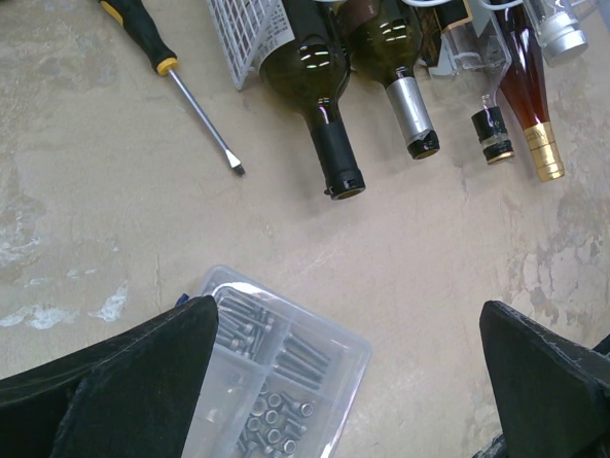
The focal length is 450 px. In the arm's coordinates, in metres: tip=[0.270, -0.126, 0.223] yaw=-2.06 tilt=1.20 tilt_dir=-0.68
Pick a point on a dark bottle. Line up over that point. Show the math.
Dark bottle: pixel (381, 25)
Going straight down, the gripper lands at: (233, 346)
Offset right in the image ≈ 0.085 m
Offset up in the image ≈ 0.272 m
Image right, in the arm's axes = (cos(yaw), sin(yaw)) = (cos(-2.06), sin(-2.06)) = (-0.470, -0.883)
Image up, in the arm's axes = (-sin(yaw), cos(yaw)) = (0.883, -0.470)
Move = offset right · image right + offset up · image up = 0.085 · (-0.470, -0.883) + 0.272 · (0.883, -0.470) = (0.200, -0.203) m
Target = tip + move = (0.270, -0.126) + (0.200, -0.203) = (0.470, -0.329) m
Distance to move = √(0.200² + (-0.203)²) = 0.285 m
Lined up already (within 0.02 m)? 0.285 ≥ 0.02, so no
